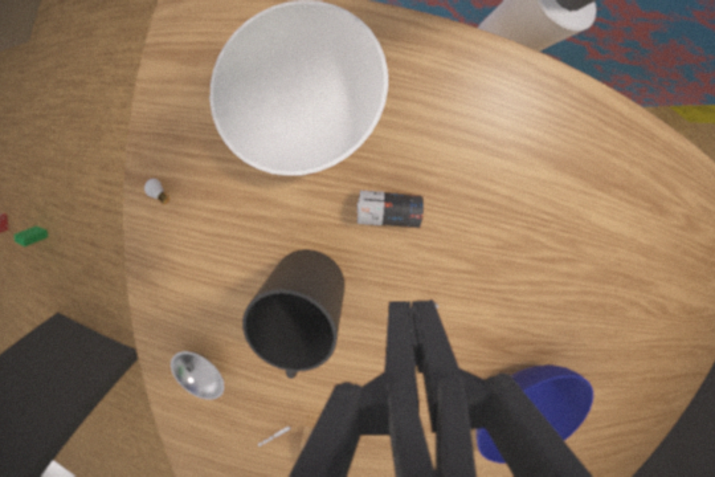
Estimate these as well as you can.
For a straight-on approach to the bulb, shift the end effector 265 mm to the left and 34 mm up.
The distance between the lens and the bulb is 297 mm.
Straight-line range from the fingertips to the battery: 171 mm.
